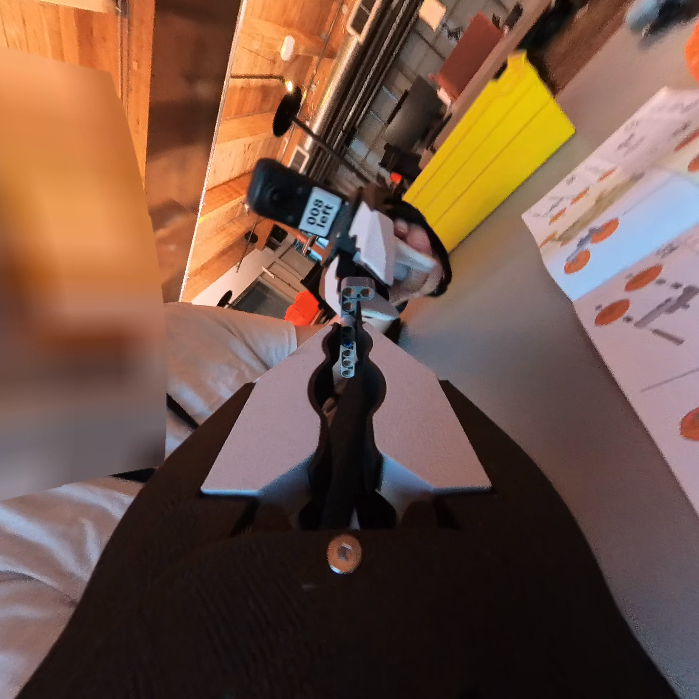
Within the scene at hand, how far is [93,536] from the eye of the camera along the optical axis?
0.267 meters

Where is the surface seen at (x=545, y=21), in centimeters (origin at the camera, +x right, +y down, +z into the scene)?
(77.9, -130.2, 116.5)

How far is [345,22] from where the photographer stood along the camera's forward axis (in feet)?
16.063

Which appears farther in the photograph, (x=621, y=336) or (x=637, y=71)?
(x=637, y=71)

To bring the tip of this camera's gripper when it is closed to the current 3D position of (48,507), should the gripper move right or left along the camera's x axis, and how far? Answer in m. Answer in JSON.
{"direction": "left", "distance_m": 0.268}

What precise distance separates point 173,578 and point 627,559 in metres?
0.140

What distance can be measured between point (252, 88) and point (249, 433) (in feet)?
19.710

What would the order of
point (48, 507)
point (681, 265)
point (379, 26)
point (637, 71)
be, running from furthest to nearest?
point (379, 26) → point (637, 71) → point (48, 507) → point (681, 265)

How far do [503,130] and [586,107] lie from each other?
4.20 inches

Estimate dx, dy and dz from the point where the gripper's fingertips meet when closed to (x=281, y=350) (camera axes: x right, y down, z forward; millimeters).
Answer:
(-105, 14, 307)

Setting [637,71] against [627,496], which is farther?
[637,71]

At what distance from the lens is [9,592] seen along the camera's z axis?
0.224m

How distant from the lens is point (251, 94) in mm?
4460

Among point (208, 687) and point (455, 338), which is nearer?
point (208, 687)

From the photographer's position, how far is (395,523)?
20.6 cm

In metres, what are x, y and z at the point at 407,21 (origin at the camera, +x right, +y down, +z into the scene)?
(0.954, -5.394, 4.819)

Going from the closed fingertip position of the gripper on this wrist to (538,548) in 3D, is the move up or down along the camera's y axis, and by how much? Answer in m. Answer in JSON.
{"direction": "down", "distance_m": 0.050}

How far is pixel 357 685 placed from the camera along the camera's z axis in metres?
0.038

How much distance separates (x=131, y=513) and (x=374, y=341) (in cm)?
8.6

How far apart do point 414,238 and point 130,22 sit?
356.1 centimetres

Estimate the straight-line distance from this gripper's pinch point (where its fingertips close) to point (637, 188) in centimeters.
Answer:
19.6

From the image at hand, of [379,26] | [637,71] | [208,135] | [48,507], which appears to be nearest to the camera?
[48,507]

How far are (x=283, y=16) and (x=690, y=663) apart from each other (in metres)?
6.081

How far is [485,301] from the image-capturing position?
287 millimetres

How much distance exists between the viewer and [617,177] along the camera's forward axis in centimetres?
21.8

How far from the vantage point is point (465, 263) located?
39.0 centimetres

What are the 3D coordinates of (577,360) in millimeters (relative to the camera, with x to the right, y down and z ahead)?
(126, 6, 162)
